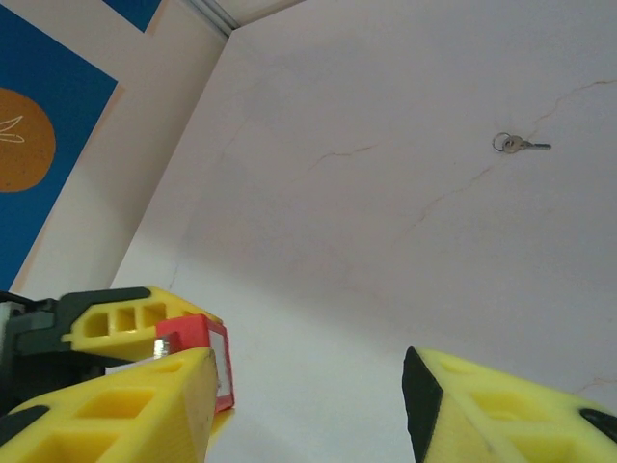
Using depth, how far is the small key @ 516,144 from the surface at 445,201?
About 6.9 centimetres.
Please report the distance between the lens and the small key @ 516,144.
About 30.0 centimetres.
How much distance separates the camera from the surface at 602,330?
About 22.3 centimetres.
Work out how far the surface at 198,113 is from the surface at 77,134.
About 21.2 centimetres.
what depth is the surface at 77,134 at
About 65.3 centimetres.
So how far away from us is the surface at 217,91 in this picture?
About 71.0 centimetres.
